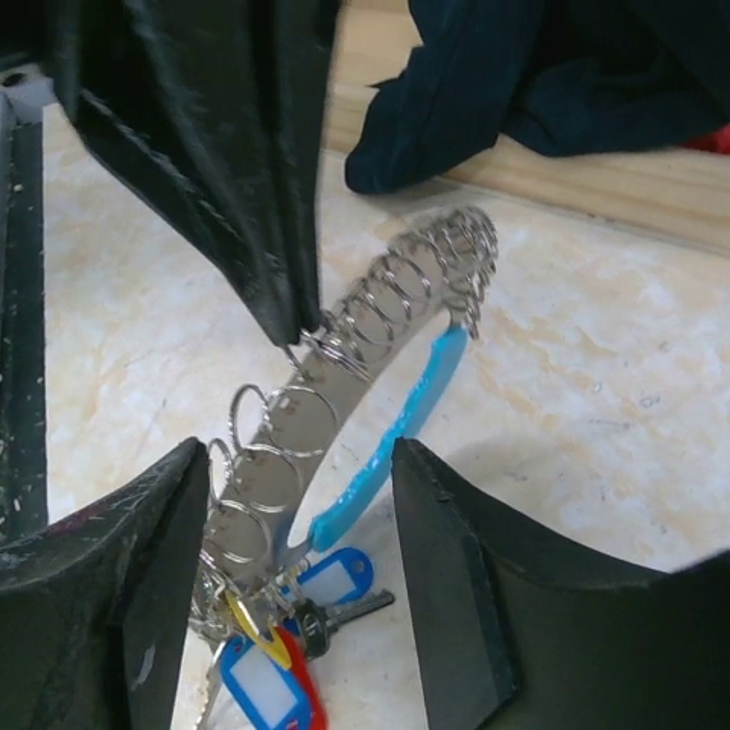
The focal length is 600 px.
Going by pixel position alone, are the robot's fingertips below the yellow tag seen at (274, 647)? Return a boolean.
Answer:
False
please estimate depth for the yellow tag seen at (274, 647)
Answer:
0.215 m
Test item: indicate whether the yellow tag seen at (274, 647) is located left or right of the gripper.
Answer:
Left
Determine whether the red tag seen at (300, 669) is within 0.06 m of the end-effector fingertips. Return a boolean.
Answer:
False
